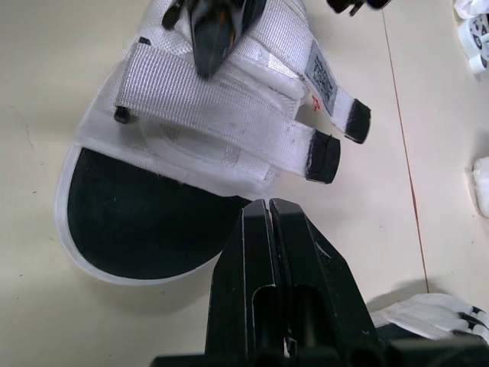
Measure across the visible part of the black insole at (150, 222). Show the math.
Actual size ≈ 4.6 cm
Edges: (133, 278), (164, 177)
Apparent size = √((164 − 133)² + (278 − 177)²) = 106 px
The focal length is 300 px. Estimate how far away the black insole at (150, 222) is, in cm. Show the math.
Depth = focal length × actual size ÷ apparent size = 300 × 4.6 ÷ 106 = 13.0 cm
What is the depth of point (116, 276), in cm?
12.6
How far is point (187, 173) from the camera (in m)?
0.121
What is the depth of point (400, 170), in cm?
28.2
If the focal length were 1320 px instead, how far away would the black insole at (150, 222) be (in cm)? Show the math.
Depth = focal length × actual size ÷ apparent size = 1320 × 4.6 ÷ 106 = 57.3 cm
